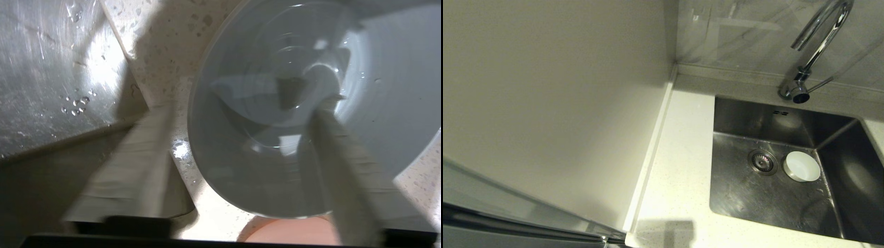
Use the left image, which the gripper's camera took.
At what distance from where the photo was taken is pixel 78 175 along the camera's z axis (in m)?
0.391

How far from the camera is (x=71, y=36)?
0.998 feet

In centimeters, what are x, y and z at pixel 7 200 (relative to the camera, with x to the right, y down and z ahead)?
(-36.8, 13.3, 39.4)

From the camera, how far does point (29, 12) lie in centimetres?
28.9

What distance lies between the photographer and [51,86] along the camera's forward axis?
12.97 inches

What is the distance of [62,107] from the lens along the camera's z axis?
0.344 m

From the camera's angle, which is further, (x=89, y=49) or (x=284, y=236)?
(x=89, y=49)

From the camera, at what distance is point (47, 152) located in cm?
37.1

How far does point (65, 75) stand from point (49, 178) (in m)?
0.188

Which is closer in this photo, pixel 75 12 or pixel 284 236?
pixel 284 236

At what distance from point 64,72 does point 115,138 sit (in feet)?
0.389

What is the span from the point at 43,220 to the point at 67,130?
184 mm

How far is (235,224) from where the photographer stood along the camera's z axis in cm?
19.2

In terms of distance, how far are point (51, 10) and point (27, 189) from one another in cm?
30.1

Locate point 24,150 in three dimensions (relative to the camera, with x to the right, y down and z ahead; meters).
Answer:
(-0.313, 0.042, 0.364)

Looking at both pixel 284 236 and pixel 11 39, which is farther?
pixel 11 39

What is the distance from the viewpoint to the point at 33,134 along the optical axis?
0.356 meters

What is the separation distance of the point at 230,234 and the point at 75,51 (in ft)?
1.008

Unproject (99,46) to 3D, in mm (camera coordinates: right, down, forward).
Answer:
(-165, -106, 312)

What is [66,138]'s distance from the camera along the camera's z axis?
1.194 feet

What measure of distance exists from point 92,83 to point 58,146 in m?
0.127
